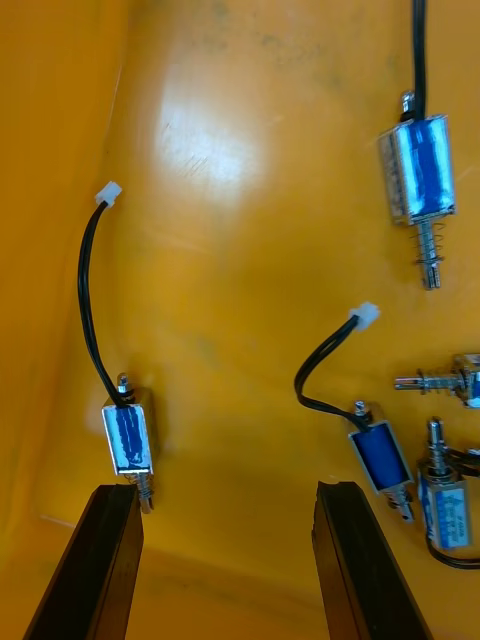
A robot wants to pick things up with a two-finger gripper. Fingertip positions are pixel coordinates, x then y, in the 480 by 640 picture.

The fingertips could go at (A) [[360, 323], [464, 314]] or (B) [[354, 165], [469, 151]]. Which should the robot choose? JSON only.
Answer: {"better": "B", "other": "misses"}

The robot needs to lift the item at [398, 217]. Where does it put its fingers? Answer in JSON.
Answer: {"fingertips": [[351, 178], [473, 151]]}

